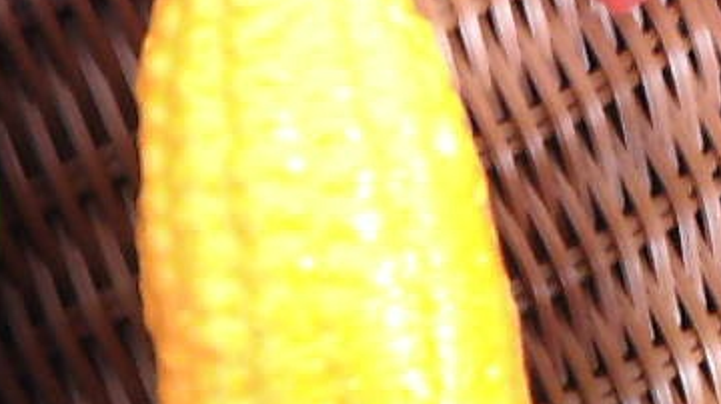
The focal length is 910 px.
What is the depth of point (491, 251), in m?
0.11
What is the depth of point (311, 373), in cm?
9.7
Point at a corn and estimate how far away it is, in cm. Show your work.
Location: (325, 291)
Edge pixels: (154, 340), (509, 295)
Apparent size = sqrt((509 - 154)**2 + (340 - 295)**2) = 358 px
True size ~ 4.2 cm
Distance = focal length * true size / apparent size = 910 * 4.2 / 358 = 10.7 cm
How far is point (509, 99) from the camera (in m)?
0.14
